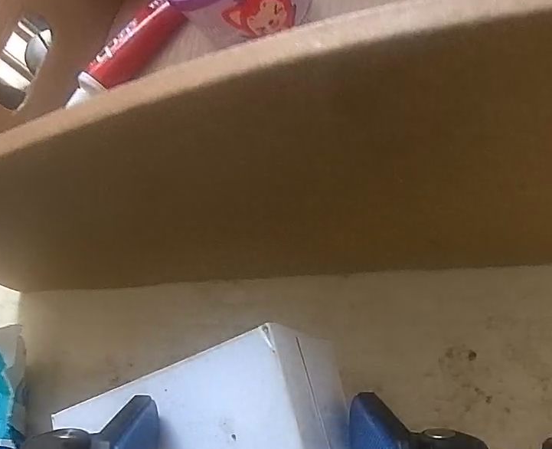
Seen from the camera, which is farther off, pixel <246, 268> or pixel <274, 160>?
pixel <246, 268>

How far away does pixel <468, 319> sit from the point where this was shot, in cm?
18.5

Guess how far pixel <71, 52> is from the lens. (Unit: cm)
39.4

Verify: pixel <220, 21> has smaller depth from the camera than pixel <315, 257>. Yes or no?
No

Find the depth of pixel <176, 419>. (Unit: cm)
12.4

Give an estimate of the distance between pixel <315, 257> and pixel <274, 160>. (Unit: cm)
6.8

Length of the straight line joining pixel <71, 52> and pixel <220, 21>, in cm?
16.9

